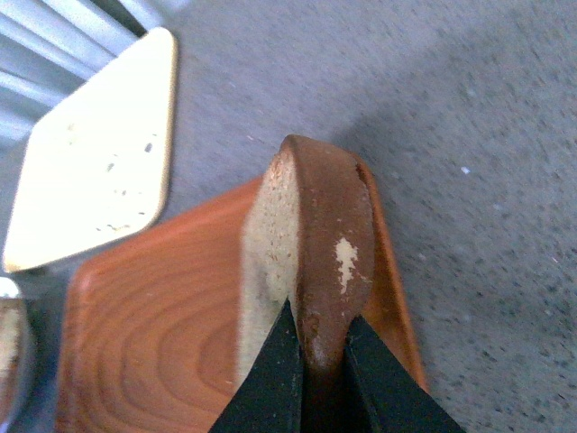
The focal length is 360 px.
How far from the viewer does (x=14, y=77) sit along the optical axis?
1.543 ft

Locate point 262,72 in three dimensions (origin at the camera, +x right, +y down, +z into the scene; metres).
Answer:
(-0.021, -0.118, 0.286)

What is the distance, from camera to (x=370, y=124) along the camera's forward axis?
8.48 inches

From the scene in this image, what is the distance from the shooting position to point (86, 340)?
32.5cm

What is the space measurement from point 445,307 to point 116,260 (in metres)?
0.28

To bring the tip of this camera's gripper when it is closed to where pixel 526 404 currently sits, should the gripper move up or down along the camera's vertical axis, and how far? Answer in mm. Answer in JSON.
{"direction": "down", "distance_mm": 50}

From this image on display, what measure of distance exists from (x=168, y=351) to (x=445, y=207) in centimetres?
21.1

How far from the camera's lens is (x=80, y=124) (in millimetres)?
453

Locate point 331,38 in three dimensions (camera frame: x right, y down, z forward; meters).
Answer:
(0.030, -0.129, 0.253)

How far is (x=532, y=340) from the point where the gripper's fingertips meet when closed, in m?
0.10

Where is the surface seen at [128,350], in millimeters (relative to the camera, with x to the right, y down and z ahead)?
(-129, 104, 287)

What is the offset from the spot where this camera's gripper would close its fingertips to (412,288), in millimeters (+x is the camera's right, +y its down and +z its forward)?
(53, 11, 76)

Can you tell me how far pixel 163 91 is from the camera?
35.6cm

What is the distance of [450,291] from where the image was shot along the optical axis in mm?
166

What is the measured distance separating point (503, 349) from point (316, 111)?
0.17 meters

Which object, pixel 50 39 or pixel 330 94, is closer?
pixel 330 94

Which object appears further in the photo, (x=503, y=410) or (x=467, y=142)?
(x=467, y=142)

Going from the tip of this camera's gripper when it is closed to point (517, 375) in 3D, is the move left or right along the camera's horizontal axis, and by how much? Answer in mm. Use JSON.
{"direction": "right", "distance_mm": 85}

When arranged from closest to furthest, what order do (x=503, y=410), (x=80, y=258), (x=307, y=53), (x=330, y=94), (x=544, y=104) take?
(x=503, y=410) < (x=544, y=104) < (x=330, y=94) < (x=307, y=53) < (x=80, y=258)

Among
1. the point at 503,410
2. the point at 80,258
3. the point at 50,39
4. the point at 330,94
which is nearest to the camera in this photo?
the point at 503,410

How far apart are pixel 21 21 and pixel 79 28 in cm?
5.5

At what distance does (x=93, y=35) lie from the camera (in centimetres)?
42.3

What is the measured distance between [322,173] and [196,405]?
205mm

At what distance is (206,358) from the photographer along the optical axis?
236 millimetres

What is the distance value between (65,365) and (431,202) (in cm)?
34.0

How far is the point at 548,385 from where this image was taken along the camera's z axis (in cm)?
13.8

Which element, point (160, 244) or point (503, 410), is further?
point (160, 244)
